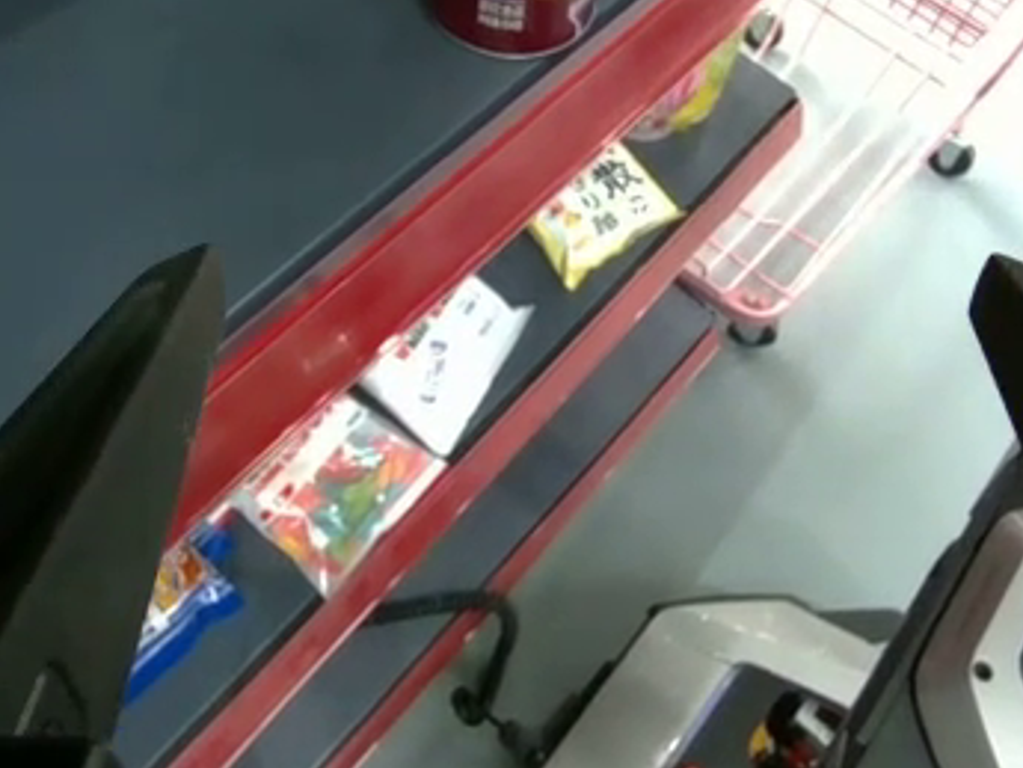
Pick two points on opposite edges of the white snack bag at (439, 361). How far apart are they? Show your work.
Actual span ≈ 12.3 cm
Opposite edges: (402, 422), (485, 289)
Apparent span = √((485 − 402)² + (422 − 289)²) = 157 px
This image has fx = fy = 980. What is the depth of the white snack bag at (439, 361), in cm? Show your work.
Depth = focal length × actual span / apparent span = 980 × 12.3 / 157 = 76.8 cm
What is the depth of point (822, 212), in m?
1.362
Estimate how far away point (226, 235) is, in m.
0.311
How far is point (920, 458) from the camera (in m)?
1.401
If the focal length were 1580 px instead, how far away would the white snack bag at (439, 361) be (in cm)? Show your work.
Depth = focal length × actual span / apparent span = 1580 × 12.3 / 157 = 123.8 cm
